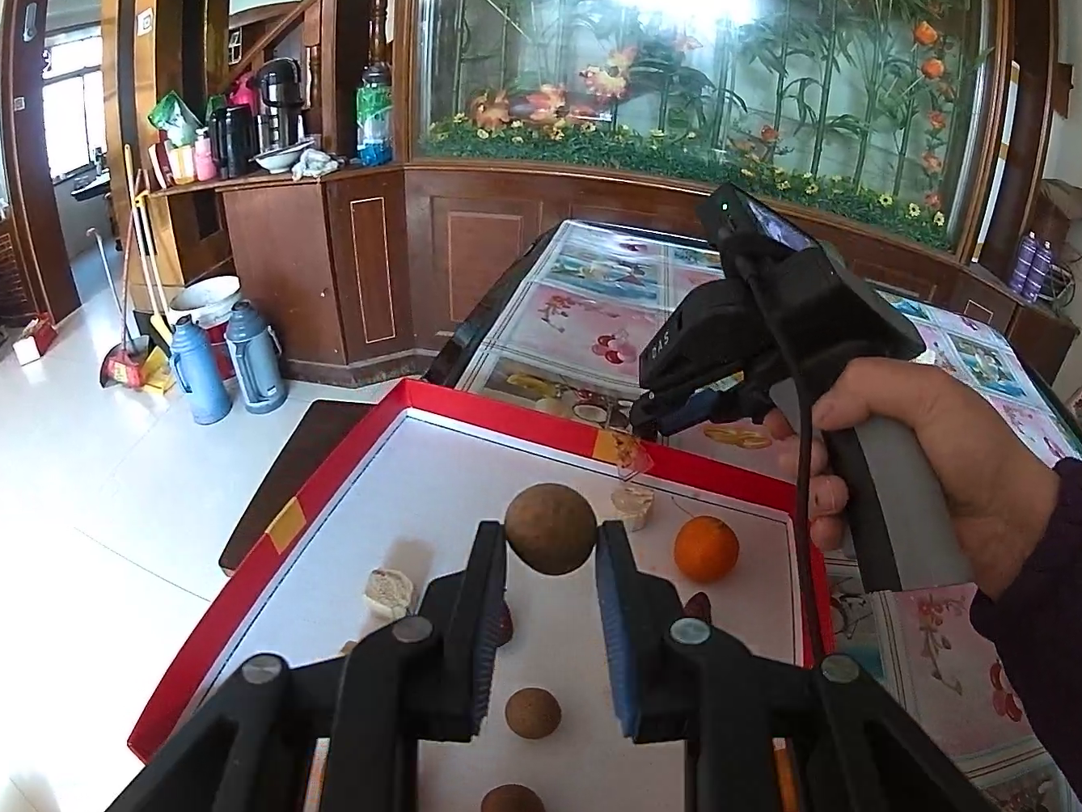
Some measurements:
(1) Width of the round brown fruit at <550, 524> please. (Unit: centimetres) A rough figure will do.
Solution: 2
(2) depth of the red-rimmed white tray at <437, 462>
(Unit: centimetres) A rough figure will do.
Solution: 28
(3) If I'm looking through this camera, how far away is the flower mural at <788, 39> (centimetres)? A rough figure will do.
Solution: 96
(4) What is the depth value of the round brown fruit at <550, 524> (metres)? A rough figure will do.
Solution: 0.11
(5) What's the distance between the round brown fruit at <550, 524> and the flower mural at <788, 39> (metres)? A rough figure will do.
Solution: 1.51
